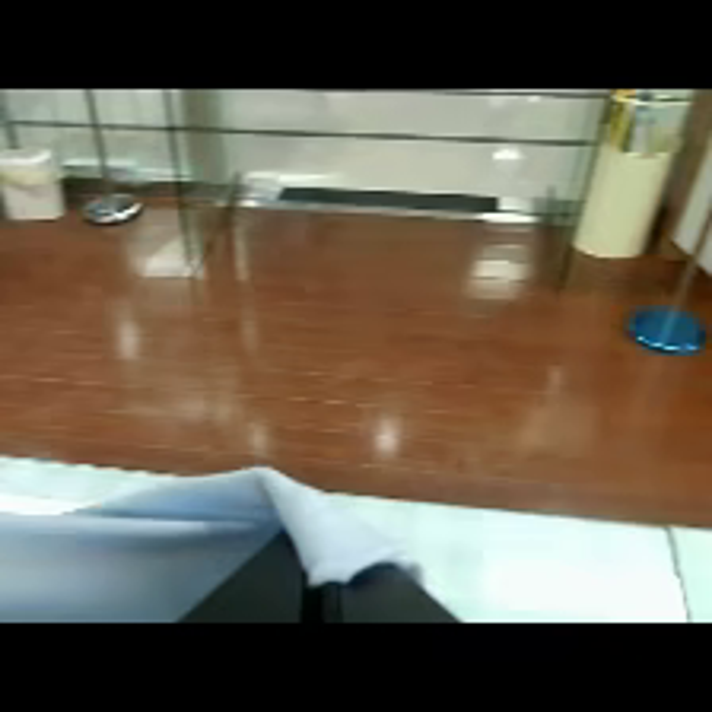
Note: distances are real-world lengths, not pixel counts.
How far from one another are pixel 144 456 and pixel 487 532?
0.471 m

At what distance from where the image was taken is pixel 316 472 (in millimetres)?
981

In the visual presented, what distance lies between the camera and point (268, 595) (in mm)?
141

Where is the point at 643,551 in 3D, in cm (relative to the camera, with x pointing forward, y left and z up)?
(85.0, -38.9, -18.2)

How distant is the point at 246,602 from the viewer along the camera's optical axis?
5.39 inches

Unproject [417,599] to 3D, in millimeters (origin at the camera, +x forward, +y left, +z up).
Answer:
(141, -21, -39)

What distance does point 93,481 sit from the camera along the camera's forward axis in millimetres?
970

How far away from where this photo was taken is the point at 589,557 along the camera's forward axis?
846 mm

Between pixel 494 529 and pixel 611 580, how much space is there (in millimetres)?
139

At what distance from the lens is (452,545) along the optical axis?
86.5 centimetres

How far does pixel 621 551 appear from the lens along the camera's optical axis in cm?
85.1

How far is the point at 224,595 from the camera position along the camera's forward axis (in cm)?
14.1

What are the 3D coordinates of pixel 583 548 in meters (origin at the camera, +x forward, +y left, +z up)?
(0.855, -0.321, -0.179)

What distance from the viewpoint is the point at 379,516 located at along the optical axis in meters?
0.899
